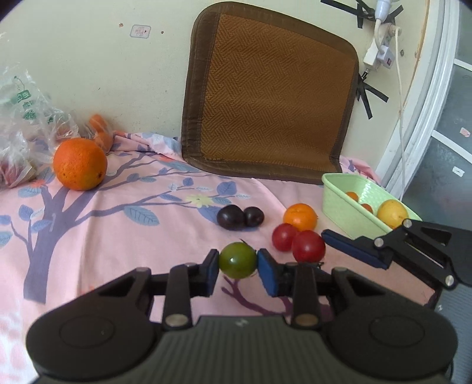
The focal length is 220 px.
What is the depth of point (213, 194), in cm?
29.2
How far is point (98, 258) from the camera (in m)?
0.151
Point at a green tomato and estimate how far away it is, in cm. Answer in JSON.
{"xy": [237, 260], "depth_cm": 14.3}
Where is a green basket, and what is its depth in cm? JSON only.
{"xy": [345, 207], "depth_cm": 28.2}
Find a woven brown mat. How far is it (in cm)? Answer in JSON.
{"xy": [265, 97], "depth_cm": 39.0}
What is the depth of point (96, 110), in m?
0.310
